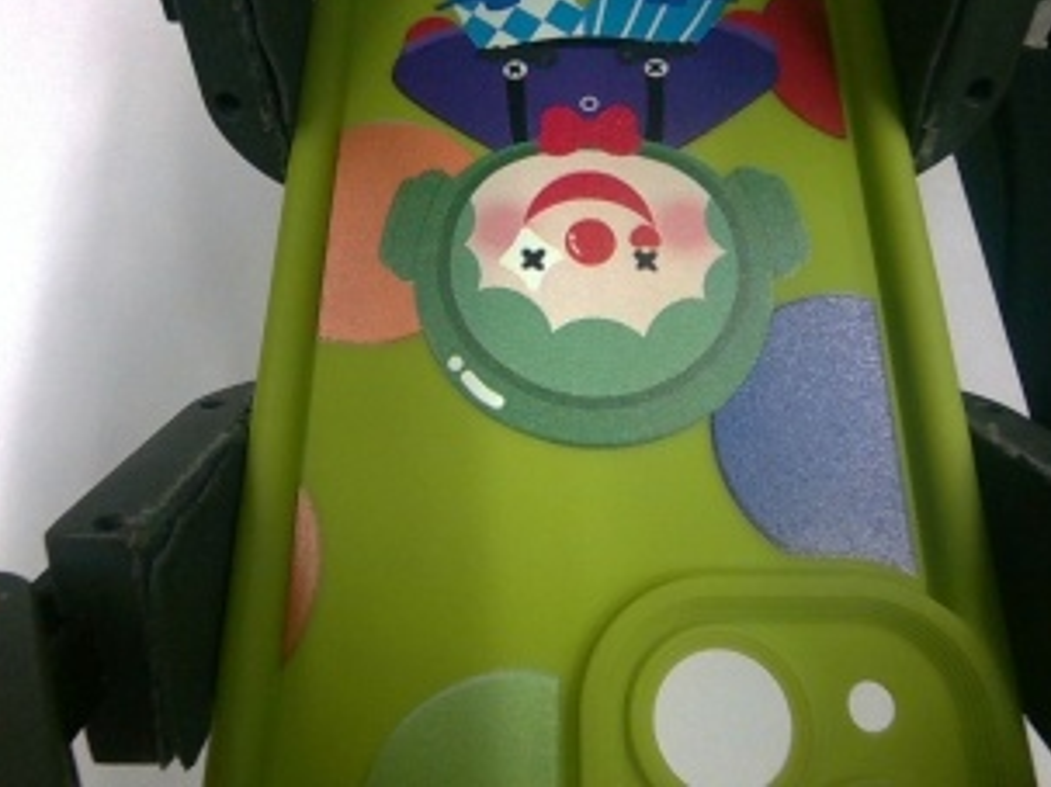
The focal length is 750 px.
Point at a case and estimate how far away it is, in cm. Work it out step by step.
Pixel: (601, 476)
Edge pixels: (261, 370), (955, 370)
Size in the image = 955 - 261 = 694 px
Real size ≈ 6.7 cm
Distance = focal length × real size / size in the image = 750 × 6.7 / 694 = 7.2 cm
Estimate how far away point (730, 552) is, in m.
0.068
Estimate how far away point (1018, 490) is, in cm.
6.8
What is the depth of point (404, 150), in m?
0.087
